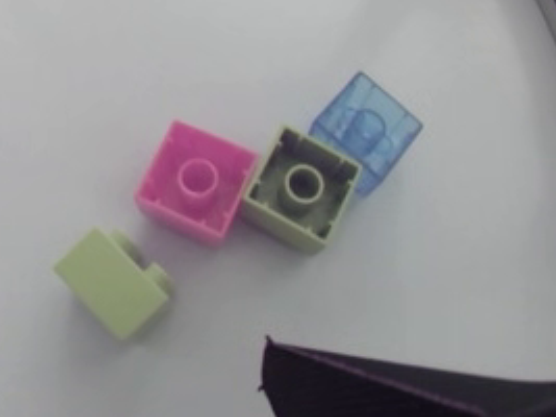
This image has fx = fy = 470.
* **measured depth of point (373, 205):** 7 inches.
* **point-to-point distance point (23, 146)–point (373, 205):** 6 inches.
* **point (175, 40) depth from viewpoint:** 8 inches.
